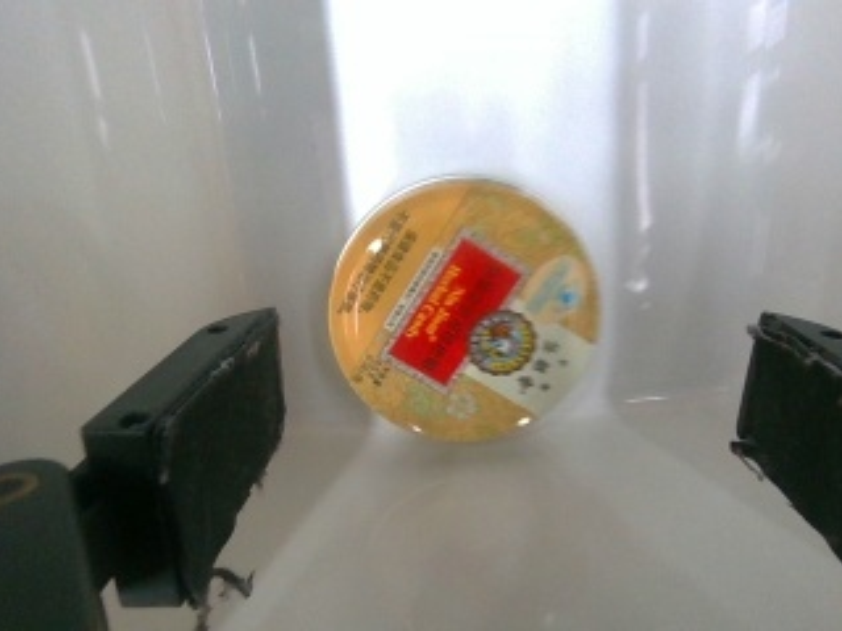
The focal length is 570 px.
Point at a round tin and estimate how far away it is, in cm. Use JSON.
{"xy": [464, 308], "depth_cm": 14.2}
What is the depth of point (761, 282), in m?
0.17
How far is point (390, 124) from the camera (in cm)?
15.6
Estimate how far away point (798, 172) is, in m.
0.16
